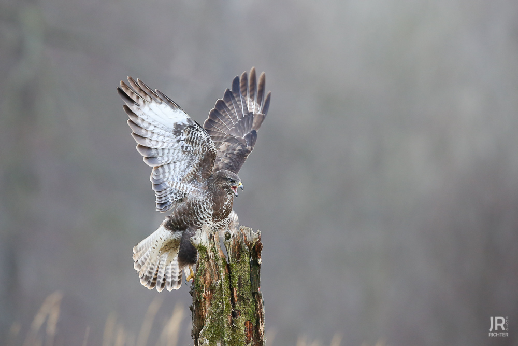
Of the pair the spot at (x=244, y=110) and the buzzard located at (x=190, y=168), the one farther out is the spot at (x=244, y=110).
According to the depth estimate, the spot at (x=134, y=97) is 1.6 m from the camera.
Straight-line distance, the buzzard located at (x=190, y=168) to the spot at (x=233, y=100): 0.6 m.
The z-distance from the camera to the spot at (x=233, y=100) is 2.3 m.
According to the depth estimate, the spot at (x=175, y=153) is 1.7 m from the camera.
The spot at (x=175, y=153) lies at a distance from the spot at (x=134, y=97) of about 0.2 m.
